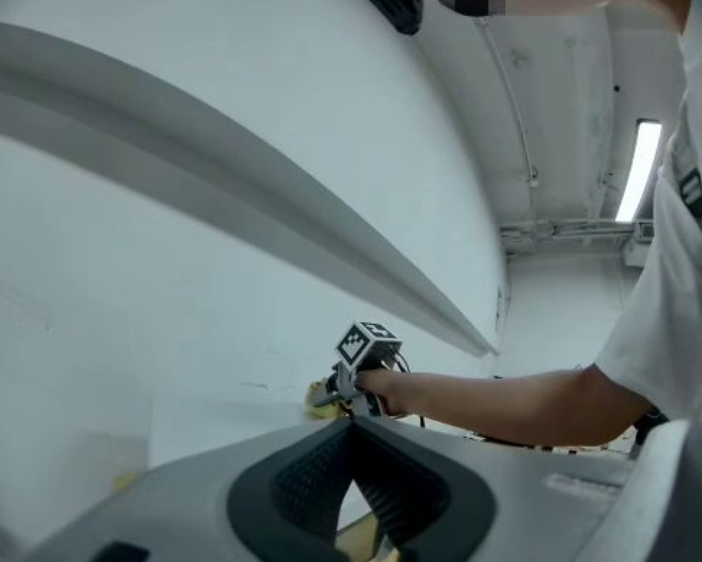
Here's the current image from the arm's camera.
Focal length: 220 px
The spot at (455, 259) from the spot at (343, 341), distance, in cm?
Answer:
102.0 cm
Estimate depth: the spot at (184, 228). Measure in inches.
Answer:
16.7 in
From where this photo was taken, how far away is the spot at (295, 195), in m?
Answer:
0.547 m
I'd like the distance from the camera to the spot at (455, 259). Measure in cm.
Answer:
114.1 cm
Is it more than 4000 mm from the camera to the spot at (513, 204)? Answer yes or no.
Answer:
no
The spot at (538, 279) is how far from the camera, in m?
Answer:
2.549 m
